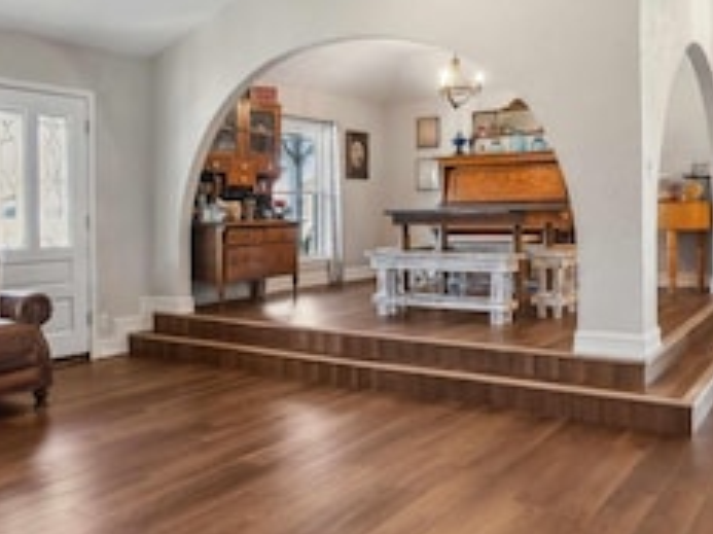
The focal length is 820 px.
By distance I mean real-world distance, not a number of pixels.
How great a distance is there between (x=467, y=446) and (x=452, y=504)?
83 cm

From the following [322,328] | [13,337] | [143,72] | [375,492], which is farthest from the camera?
[143,72]

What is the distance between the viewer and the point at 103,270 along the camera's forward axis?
260 inches

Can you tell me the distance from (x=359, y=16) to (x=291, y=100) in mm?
3681

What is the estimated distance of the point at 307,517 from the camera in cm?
289

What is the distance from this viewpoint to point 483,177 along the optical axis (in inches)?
295

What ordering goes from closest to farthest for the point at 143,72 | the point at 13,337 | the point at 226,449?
the point at 226,449 < the point at 13,337 < the point at 143,72

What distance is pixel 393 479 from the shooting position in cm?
332

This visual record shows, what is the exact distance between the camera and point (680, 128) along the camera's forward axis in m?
8.72

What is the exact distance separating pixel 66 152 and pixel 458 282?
3307 mm

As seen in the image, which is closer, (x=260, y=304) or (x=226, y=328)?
(x=226, y=328)

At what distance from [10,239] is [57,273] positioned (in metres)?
0.44

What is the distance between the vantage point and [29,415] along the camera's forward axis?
461 centimetres

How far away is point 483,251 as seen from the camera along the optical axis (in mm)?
6451

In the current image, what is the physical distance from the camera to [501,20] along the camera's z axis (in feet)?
16.7

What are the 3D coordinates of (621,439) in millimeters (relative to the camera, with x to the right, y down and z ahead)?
(1282, 857, 3948)

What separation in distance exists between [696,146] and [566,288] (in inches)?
116

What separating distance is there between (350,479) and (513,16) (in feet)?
9.93

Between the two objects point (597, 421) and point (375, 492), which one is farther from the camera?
point (597, 421)

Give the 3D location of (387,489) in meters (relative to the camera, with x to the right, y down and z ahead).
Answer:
(0.12, 0.90, 3.20)

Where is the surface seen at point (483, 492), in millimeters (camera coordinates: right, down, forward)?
(495, 898, 3160)

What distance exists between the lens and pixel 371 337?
17.5 ft

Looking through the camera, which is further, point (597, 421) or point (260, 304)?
point (260, 304)
